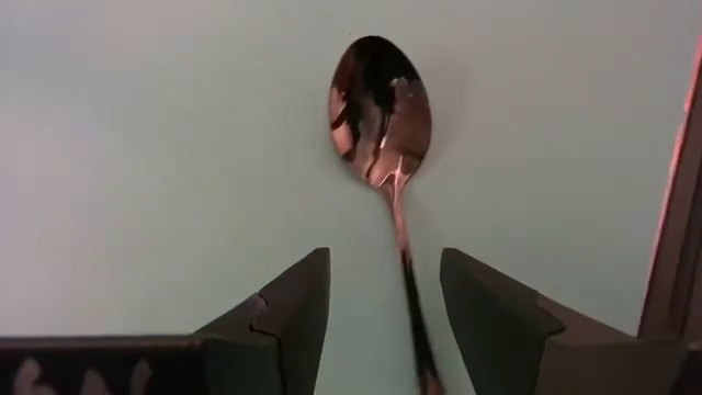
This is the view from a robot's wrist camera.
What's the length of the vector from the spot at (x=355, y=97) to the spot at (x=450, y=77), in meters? 0.043
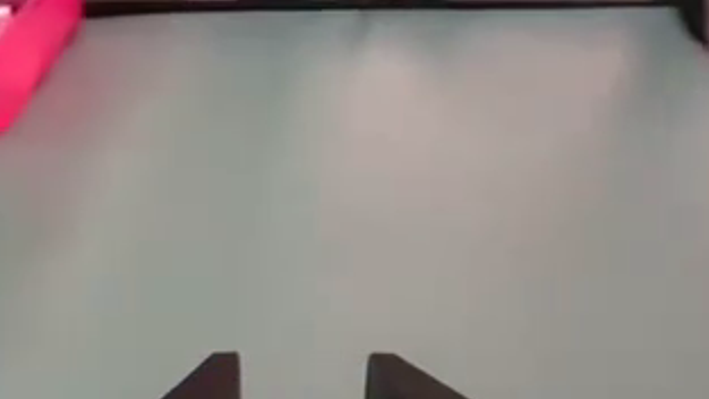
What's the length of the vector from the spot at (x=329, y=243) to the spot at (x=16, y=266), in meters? 0.168
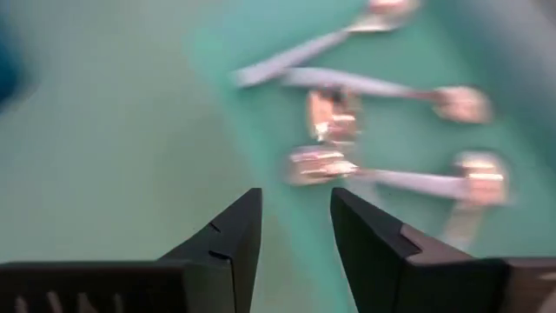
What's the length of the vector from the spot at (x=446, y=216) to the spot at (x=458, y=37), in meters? 0.139
